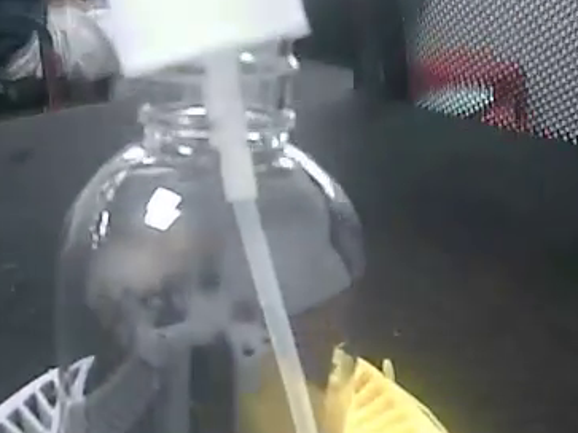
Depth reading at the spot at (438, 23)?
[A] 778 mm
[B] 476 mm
[B]
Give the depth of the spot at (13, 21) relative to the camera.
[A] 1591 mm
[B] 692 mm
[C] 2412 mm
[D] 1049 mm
[A]
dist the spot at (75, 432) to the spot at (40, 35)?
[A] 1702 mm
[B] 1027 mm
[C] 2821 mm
[A]
